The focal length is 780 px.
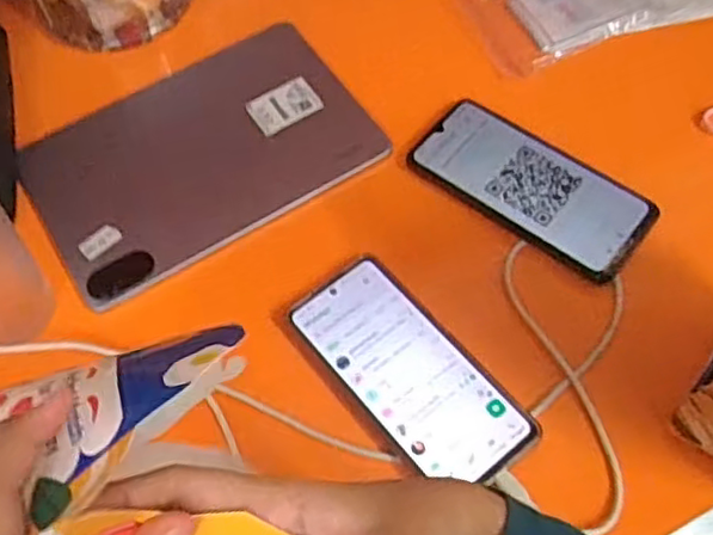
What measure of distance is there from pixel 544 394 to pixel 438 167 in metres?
0.182

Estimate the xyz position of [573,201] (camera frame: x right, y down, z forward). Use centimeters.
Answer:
(15.4, -4.7, 55.6)

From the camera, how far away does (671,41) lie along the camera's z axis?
62.4cm

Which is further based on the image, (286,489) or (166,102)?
(166,102)

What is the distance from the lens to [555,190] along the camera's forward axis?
562 mm

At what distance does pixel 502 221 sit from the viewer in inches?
21.95

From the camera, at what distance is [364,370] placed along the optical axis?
50.4 cm

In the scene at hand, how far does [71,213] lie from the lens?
57.0 centimetres

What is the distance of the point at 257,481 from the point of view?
27.5 centimetres

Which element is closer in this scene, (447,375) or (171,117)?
(447,375)

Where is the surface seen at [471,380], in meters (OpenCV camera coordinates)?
(0.073, 0.072, 0.497)

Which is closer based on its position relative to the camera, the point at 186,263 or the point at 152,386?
the point at 152,386

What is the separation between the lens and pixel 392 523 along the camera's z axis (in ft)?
0.876

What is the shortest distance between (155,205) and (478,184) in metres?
0.238

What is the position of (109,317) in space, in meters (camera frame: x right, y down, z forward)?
(-0.172, 0.034, 0.533)

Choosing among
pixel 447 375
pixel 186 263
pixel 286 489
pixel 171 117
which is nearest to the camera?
pixel 286 489

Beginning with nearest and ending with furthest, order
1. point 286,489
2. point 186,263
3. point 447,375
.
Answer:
1. point 286,489
2. point 447,375
3. point 186,263

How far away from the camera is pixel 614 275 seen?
53.0 cm

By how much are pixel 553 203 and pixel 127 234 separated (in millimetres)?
308

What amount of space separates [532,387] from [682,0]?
1.229ft

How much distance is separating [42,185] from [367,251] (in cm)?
25.3

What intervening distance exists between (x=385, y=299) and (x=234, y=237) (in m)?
0.121

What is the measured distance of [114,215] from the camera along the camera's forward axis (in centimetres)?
56.7
